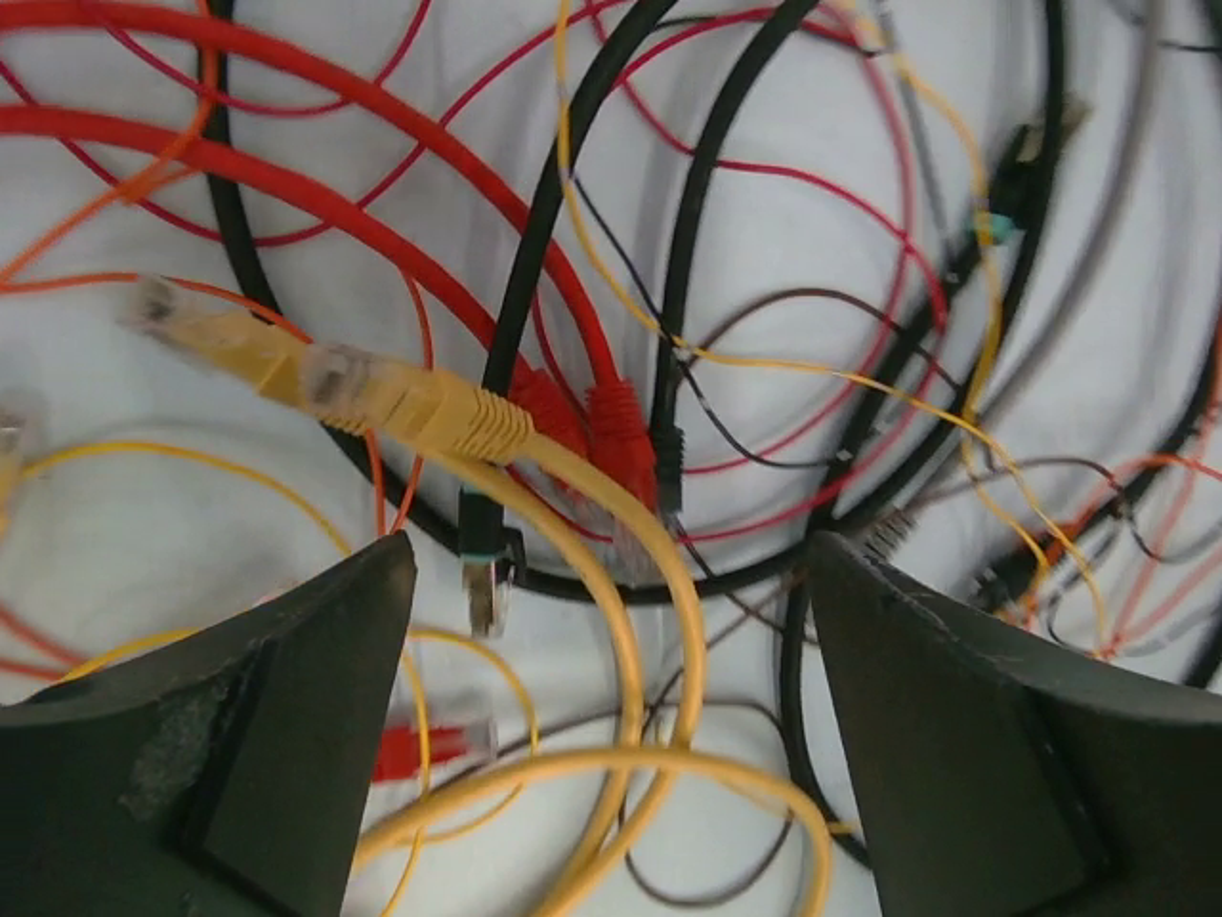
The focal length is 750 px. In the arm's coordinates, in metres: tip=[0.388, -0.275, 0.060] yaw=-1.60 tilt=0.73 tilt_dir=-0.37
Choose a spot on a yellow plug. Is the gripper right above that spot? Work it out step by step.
Yellow plug: pixel (358, 390)
Going straight down, the gripper lands at: (567, 507)
Offset right in the picture ~ -0.045 m
Offset up in the picture ~ 0.035 m
Picture right, in the arm's axes = (cos(yaw), sin(yaw)) = (cos(-1.60), sin(-1.60)) = (-0.029, -1.000)
Picture up, in the arm's axes = (-sin(yaw), cos(yaw)) = (1.000, -0.029)
Move = offset right * picture right + offset up * picture up = -0.045 * (-0.029, -1.000) + 0.035 * (1.000, -0.029) = (0.036, 0.044) m
New position = tip + move = (0.388, -0.275) + (0.036, 0.044) = (0.424, -0.231) m
Length of the move = sqrt(0.036**2 + 0.044**2) = 0.057 m
Lined up (within 0.02 m)? 0.057 >= 0.02, so no
